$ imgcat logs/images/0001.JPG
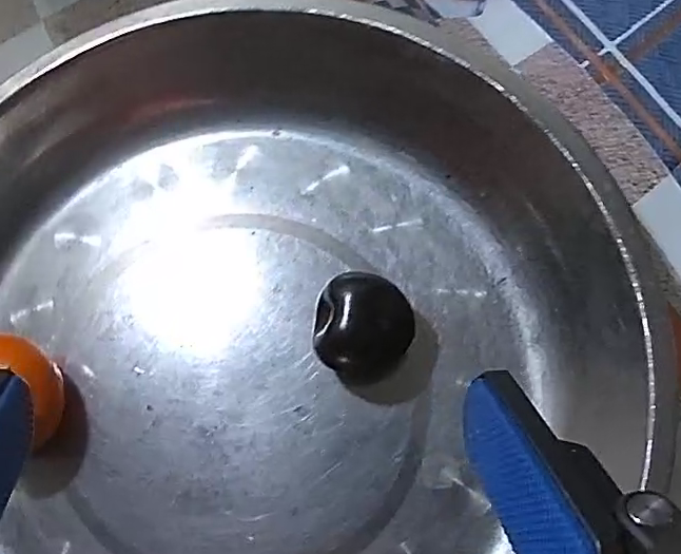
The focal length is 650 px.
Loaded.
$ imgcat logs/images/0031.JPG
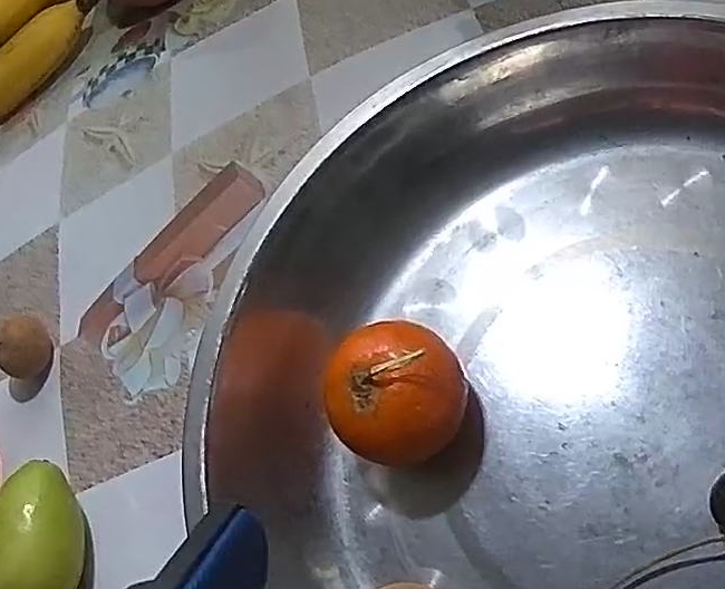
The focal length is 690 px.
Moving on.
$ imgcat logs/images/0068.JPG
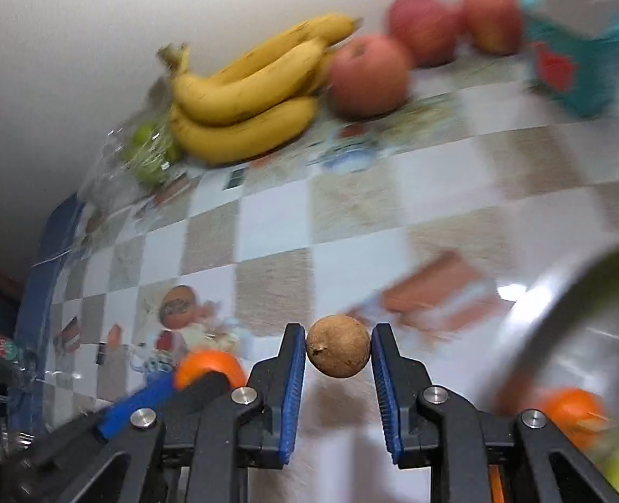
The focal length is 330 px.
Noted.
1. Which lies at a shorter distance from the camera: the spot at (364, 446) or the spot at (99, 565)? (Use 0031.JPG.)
the spot at (364, 446)
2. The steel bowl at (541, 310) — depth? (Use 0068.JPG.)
12.2 cm
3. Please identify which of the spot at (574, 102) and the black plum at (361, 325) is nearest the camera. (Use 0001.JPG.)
the black plum at (361, 325)
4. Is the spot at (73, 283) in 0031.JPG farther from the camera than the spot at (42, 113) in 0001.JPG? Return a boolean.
true
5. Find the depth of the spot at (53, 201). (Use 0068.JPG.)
58.8 cm
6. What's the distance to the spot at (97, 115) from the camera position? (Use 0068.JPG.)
42.1 cm
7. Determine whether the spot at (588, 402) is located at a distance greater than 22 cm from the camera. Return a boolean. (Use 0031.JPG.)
false
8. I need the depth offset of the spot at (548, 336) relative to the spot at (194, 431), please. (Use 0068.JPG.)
5.7 cm
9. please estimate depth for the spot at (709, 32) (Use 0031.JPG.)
16.4 cm
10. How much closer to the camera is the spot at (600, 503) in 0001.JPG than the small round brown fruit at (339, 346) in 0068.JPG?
3.5 cm
